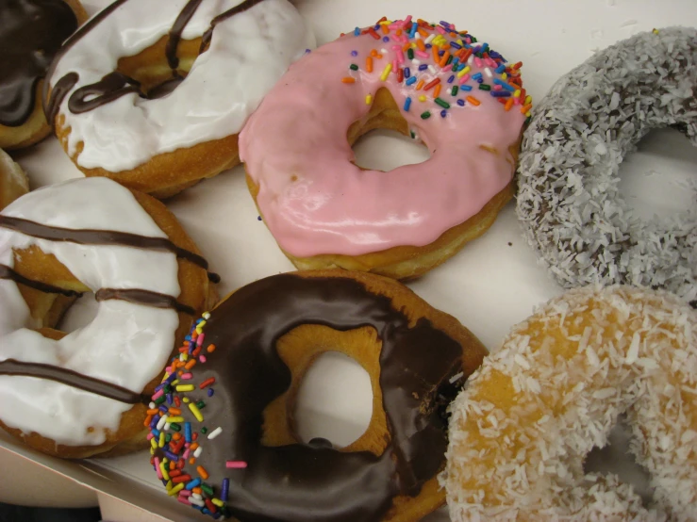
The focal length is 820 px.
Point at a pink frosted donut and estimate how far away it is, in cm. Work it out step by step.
Location: (409, 105)
Opposite edges: (262, 215), (520, 76)
Span in pixels = sqrt((520 - 262)^2 + (215 - 76)^2) = 293 px
Physical span: about 8.7 cm
Distance from the camera = focal length * physical span / span in pixels = 820 * 8.7 / 293 = 24.3 cm
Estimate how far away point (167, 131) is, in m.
0.259
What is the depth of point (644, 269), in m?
0.221
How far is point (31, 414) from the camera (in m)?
0.235
